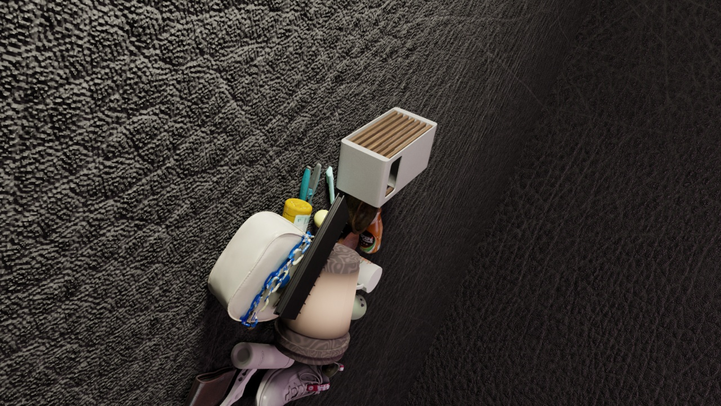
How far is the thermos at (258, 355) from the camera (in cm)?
114.3
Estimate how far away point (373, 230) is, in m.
1.302
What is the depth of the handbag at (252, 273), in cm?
92.3
